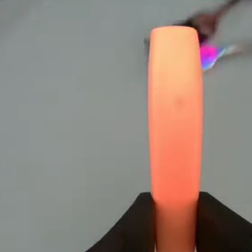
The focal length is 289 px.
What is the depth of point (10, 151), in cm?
20.5
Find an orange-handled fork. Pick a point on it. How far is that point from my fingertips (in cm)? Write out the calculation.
Where the fingertips would meet: at (172, 204), depth ≈ 11.0 cm
Orange-handled fork: at (176, 98), depth ≈ 8.1 cm
Forward = object depth − fingertip depth = 8.1 − 11.0 = -2.9 cm
Right of the fingertips ≈ -0.1 cm
Down from the fingertips ≈ -3.5 cm
Distance = √(forward² + right² + down²) = √((-2.9)² + (-0.1)² + (-3.5)²) = 4.5 cm
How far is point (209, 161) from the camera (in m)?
0.222
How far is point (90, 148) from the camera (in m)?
0.213
